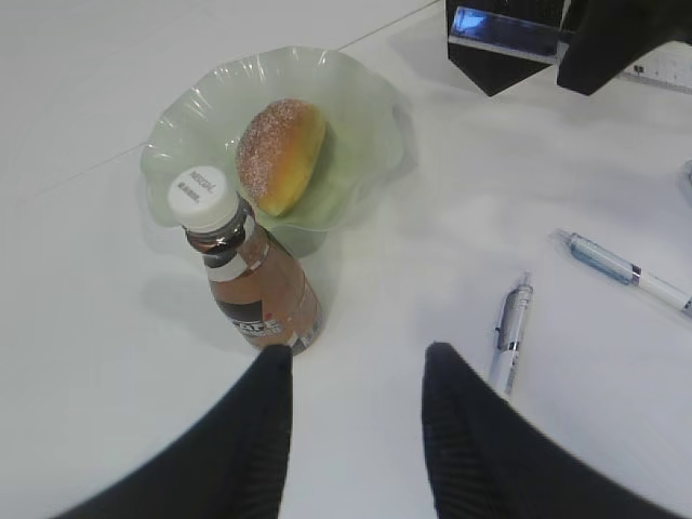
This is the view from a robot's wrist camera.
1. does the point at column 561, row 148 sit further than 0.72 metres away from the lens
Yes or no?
no
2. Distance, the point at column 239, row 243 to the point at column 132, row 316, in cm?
around 19 centimetres
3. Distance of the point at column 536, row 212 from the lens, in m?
around 0.41 metres
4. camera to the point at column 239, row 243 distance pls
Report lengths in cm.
around 28 centimetres
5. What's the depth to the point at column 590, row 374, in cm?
around 34 centimetres
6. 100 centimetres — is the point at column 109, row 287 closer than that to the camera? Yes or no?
yes
